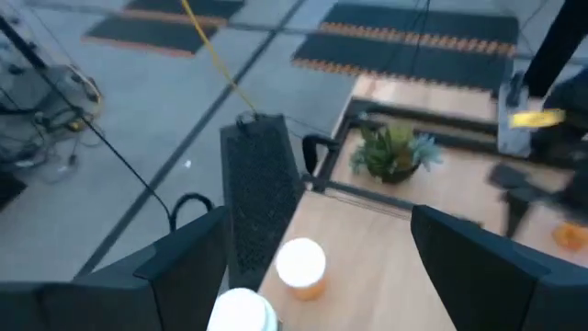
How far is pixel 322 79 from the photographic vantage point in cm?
201.9

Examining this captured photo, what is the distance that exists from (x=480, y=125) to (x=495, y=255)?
602mm

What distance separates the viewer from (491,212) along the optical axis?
49.1 cm

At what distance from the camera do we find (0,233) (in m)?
1.624

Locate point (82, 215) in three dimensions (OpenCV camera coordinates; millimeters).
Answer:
(-1183, 259, 1626)

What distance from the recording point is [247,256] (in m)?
0.803

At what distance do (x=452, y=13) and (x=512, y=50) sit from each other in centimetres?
57.5

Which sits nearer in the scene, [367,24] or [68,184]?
[68,184]

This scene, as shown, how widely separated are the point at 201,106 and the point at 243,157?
3.959 ft

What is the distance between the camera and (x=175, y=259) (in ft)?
0.223

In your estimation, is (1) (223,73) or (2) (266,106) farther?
(1) (223,73)

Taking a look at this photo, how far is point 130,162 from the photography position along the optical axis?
1.812 metres

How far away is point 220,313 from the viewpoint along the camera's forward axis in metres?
0.223

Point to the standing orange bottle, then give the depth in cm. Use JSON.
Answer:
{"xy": [300, 267], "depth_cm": 26.6}

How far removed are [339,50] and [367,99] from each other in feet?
5.489

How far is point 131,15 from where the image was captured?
305.9 cm

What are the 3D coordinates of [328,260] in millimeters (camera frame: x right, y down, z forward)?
(35, 102, 330)

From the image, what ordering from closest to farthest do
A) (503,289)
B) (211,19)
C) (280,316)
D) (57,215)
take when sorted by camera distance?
(503,289) < (280,316) < (57,215) < (211,19)
